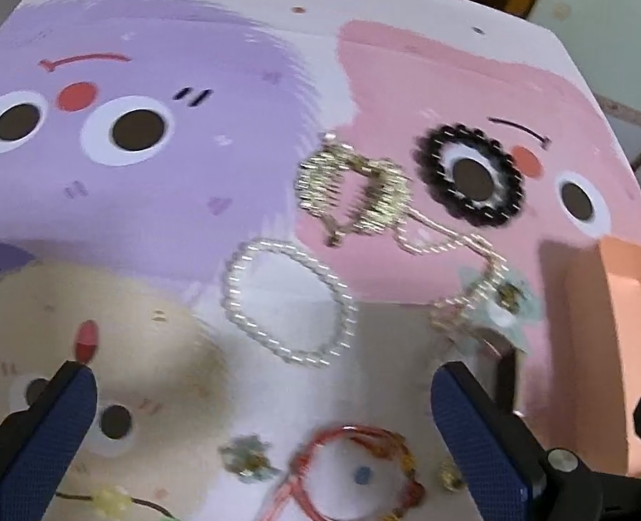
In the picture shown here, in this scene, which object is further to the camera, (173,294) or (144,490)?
(173,294)

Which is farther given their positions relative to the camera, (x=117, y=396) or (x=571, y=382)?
(x=571, y=382)

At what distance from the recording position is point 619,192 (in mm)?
361

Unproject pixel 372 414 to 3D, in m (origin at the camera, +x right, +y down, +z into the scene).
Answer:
(0.029, 0.081, 0.222)

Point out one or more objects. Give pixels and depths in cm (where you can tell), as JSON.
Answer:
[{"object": "pearl bracelet", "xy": [290, 301]}, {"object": "cartoon tablecloth", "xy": [135, 220], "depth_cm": 24.3}, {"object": "red cord bracelet", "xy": [352, 480]}, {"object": "gold necklace", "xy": [352, 187]}]

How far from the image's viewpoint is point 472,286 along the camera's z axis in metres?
0.272

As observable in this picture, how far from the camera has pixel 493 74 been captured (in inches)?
15.53

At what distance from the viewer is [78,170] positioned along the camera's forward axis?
0.820 ft

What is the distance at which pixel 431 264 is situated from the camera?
0.272 metres

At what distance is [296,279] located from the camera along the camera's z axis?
248 mm

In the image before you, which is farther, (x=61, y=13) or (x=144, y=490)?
(x=61, y=13)

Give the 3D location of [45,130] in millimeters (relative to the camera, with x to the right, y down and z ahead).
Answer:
(-193, -93, 259)

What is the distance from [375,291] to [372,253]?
2.5 cm

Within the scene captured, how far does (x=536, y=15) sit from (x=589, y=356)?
86.8cm

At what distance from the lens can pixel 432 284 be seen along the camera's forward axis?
266mm

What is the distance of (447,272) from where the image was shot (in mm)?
272

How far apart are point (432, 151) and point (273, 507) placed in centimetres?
25.1

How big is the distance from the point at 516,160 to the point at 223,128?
23.6 cm
